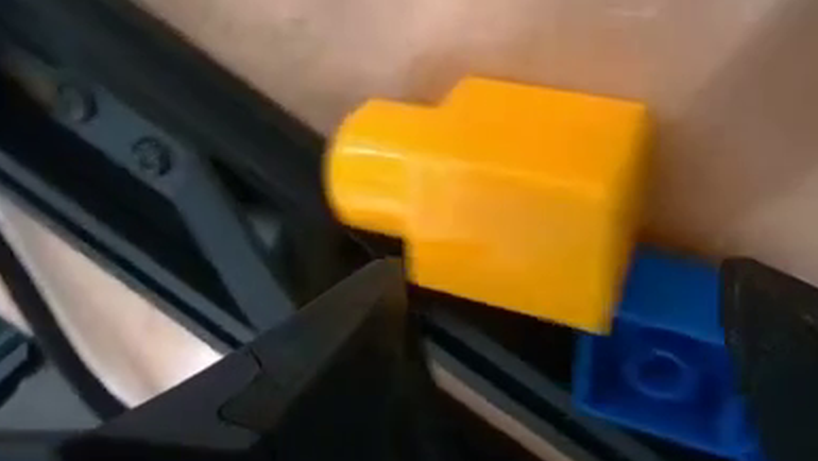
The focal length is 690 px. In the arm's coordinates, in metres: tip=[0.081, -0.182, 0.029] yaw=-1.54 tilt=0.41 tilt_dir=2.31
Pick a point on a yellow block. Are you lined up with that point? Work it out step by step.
Yellow block: pixel (498, 198)
Going straight down, the gripper lands at: (565, 264)
Gap right in the picture ~ -0.012 m
Gap up in the picture ~ 0.010 m
Picture right, in the arm's axes = (cos(yaw), sin(yaw)) = (cos(-1.54), sin(-1.54)) = (0.031, -1.000)
Picture up, in the arm's axes = (-sin(yaw), cos(yaw)) = (1.000, 0.031)
Move = gap right * picture right + gap up * picture up = -0.012 * (0.031, -1.000) + 0.010 * (1.000, 0.031) = (0.010, 0.012) m
Goal = tip + move = (0.081, -0.182) + (0.010, 0.012) = (0.091, -0.170) m
Length of the move = sqrt(0.010**2 + 0.012**2) = 0.016 m
Lined up (within 0.02 m)? 0.016 < 0.02, so yes
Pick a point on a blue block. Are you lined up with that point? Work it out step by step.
Blue block: pixel (670, 357)
Going straight down, the gripper lands at: (565, 264)
Gap right in the picture ~ 0.020 m
Gap up in the picture ~ -0.028 m
Picture right, in the arm's axes = (cos(yaw), sin(yaw)) = (cos(-1.54), sin(-1.54)) = (0.031, -1.000)
Picture up, in the arm's axes = (-sin(yaw), cos(yaw)) = (1.000, 0.031)
Move = gap right * picture right + gap up * picture up = 0.020 * (0.031, -1.000) + (-0.028) * (1.000, 0.031) = (-0.027, -0.021) m
Goal = tip + move = (0.081, -0.182) + (-0.027, -0.021) = (0.054, -0.203) m
Length of the move = sqrt((-0.027)**2 + (-0.021)**2) = 0.034 m
Lined up (within 0.02 m)? 0.034 >= 0.02, so no
